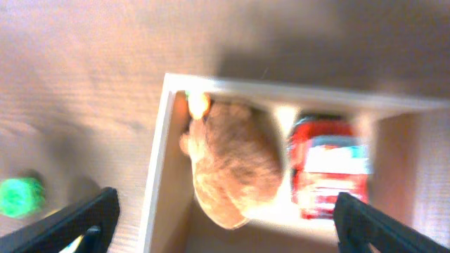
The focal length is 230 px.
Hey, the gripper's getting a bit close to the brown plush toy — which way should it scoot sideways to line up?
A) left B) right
B
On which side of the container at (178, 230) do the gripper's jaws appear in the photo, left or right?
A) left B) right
B
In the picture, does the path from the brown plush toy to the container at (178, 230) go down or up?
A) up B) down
B
